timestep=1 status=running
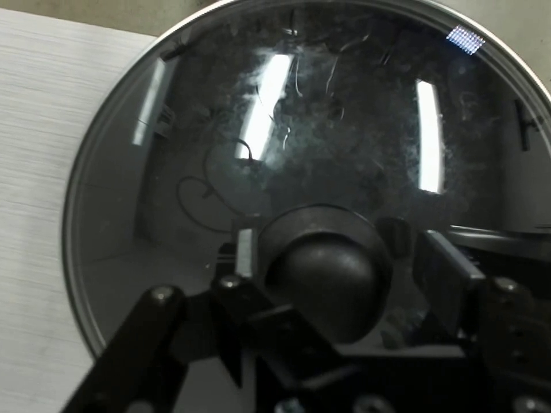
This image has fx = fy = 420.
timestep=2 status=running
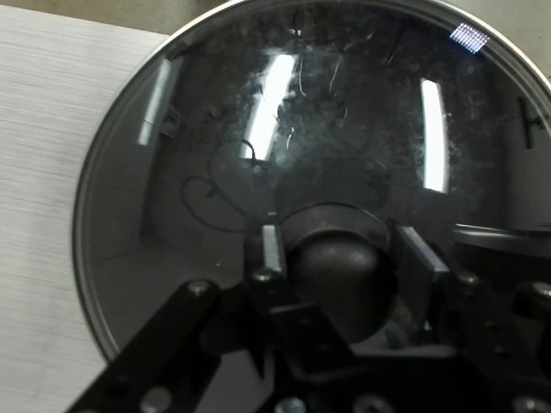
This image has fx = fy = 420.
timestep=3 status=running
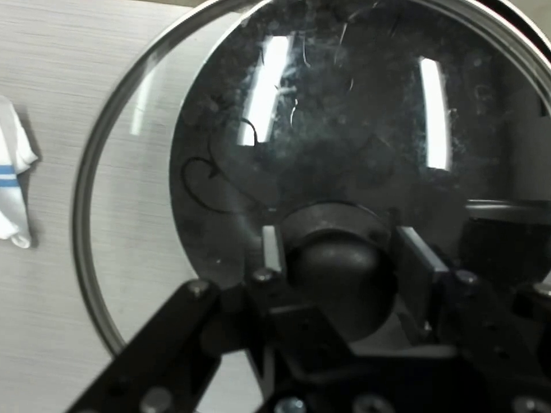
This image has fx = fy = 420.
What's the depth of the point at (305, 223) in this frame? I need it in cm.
16.6 cm
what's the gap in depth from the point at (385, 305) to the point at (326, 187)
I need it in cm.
4.5 cm
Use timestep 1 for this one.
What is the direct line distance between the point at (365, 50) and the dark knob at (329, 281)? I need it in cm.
11.7 cm
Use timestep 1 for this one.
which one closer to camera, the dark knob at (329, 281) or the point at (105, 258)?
the dark knob at (329, 281)
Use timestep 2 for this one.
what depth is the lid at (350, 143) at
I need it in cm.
20.8 cm
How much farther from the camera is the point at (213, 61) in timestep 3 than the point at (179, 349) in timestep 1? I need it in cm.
9.2 cm
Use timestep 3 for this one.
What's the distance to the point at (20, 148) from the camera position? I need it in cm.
35.2 cm
